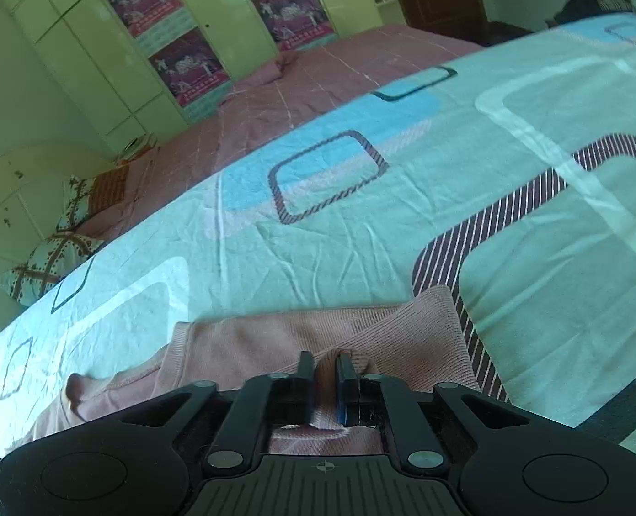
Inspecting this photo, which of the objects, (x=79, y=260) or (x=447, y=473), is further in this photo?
(x=79, y=260)

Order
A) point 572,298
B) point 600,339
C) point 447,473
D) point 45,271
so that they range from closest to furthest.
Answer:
1. point 447,473
2. point 600,339
3. point 572,298
4. point 45,271

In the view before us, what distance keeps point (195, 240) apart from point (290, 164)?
4.95 inches

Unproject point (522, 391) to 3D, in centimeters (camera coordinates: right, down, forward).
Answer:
(10.2, 6.5, 13.8)

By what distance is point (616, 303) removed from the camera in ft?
0.44

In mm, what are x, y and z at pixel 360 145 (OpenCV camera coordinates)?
(42, -110, 321)

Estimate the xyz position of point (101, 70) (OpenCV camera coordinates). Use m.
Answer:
(-1.427, -1.268, 1.667)

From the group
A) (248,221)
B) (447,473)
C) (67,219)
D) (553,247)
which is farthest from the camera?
(67,219)

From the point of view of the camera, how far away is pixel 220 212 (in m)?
0.34

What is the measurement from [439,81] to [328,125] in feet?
0.48

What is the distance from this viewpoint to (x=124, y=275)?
359 millimetres

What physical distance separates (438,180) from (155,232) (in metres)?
0.33

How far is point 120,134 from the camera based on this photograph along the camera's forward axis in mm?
2017

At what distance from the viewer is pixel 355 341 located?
0.19 metres

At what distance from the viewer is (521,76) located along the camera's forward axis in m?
0.29

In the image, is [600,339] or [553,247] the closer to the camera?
[600,339]

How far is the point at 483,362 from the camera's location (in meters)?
0.16

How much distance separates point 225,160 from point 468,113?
88.1 centimetres

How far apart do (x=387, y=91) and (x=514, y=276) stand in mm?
296

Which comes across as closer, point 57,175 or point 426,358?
point 426,358

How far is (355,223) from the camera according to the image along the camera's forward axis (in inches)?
10.08

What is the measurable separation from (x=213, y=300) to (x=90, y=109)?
7.891ft

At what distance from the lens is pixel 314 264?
246 mm
